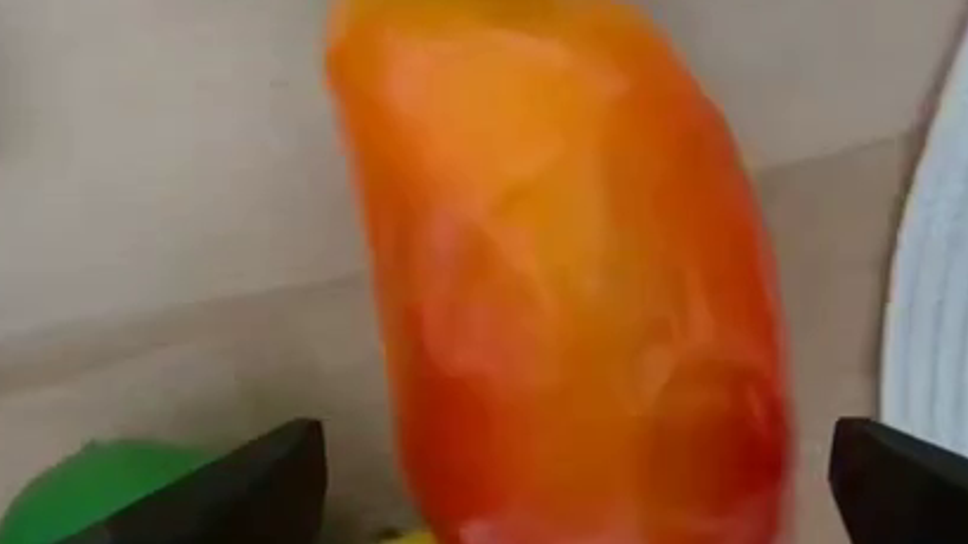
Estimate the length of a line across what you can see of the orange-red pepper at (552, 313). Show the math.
True span ≈ 5.6 cm
Opposite edges: (384, 344), (773, 273)
Apparent span = √((773 − 384)² + (344 − 273)²) = 395 px
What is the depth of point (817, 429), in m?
0.160
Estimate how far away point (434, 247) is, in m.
0.099
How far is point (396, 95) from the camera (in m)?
0.099
